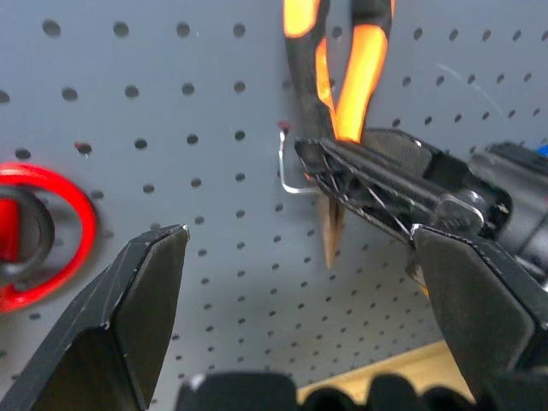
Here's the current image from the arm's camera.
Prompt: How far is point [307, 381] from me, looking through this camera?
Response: Looks like 34.0 cm.

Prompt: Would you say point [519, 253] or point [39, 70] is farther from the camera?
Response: Point [39, 70] is the farther one.

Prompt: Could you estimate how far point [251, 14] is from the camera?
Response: It's about 15.0 cm away.

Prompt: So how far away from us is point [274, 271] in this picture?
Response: Its depth is about 24.3 cm.

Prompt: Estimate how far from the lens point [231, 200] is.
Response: 19.9 cm from the camera.

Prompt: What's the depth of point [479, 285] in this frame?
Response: Close to 7.5 cm.

